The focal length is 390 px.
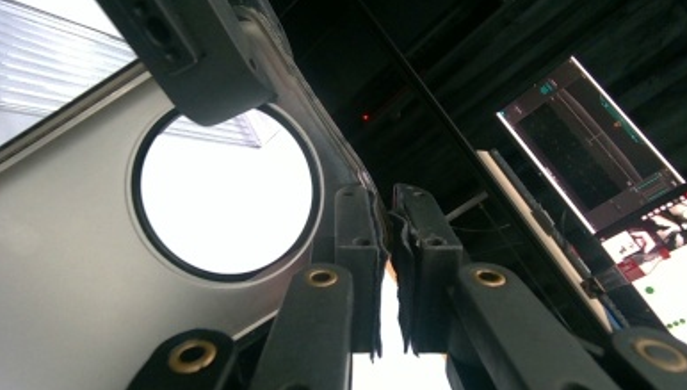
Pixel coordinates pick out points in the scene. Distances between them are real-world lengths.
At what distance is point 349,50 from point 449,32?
16.58 inches

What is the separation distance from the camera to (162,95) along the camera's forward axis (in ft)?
0.294

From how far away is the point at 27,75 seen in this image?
247 millimetres

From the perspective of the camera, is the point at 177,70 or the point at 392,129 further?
the point at 392,129

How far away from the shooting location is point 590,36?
4.802 feet

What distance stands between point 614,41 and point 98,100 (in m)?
1.808

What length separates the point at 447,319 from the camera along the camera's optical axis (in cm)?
7.6

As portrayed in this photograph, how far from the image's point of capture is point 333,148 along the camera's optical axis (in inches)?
3.67

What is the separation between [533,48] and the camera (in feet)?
5.178

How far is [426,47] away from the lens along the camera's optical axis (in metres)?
1.561

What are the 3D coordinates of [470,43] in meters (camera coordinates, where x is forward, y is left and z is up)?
(1.603, -0.533, 0.633)

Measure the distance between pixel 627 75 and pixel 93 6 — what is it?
1697mm

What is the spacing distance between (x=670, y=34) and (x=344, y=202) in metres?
1.823

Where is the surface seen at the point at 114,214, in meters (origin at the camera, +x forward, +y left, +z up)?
(0.091, 0.054, -0.005)

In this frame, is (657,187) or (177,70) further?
(657,187)

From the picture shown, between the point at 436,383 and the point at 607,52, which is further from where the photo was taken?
the point at 607,52

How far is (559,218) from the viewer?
1.554 metres
